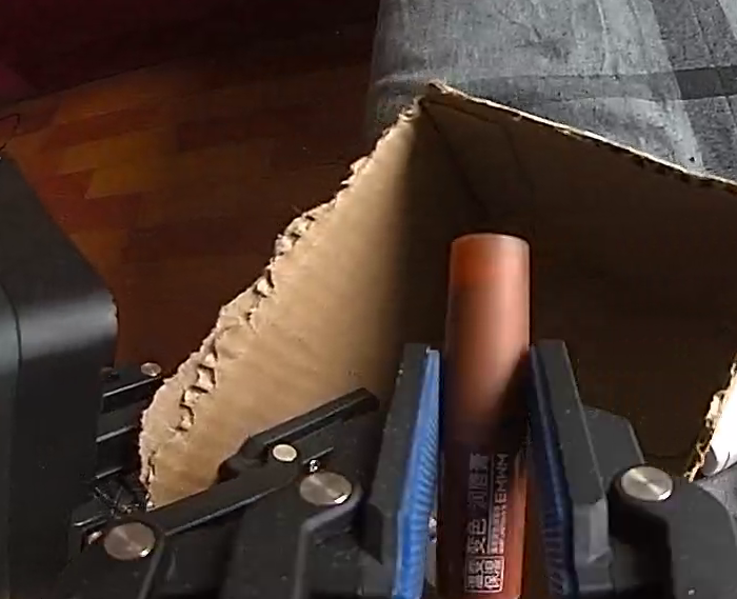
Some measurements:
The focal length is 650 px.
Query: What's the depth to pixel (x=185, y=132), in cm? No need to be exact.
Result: about 135 centimetres
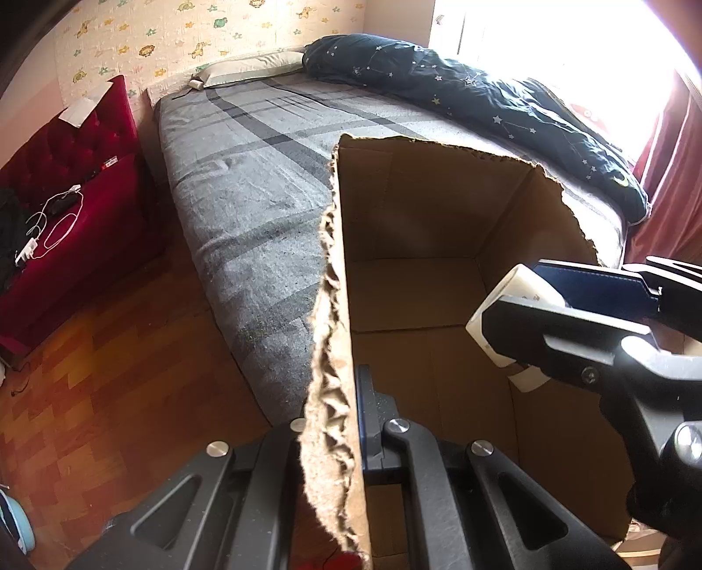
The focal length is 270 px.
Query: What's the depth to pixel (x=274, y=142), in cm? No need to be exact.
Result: about 49 centimetres
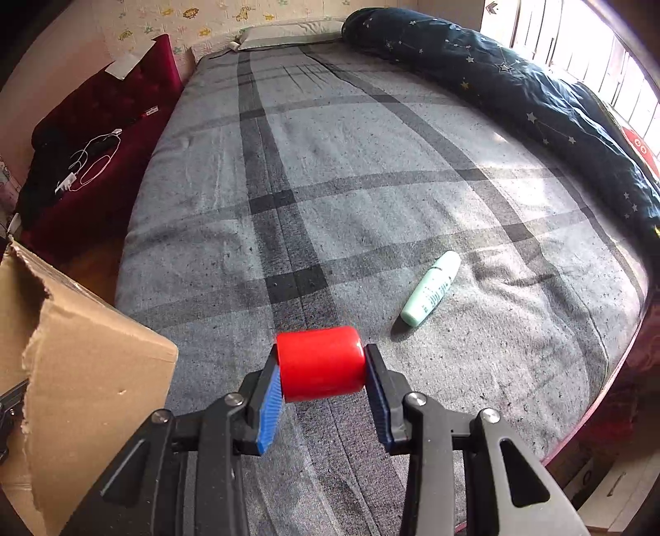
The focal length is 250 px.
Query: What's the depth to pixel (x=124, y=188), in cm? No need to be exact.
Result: about 84 centimetres
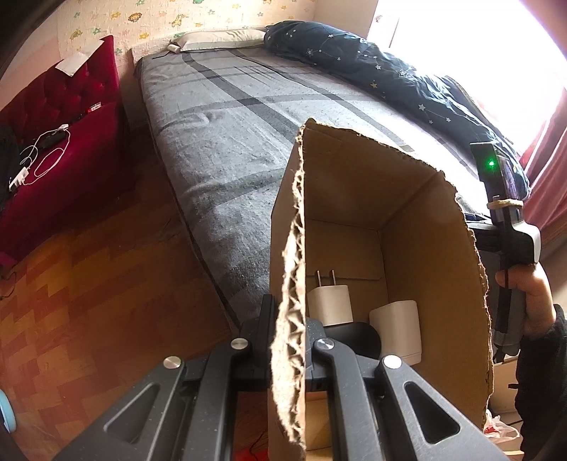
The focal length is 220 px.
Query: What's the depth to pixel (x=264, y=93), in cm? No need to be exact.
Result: about 52 centimetres
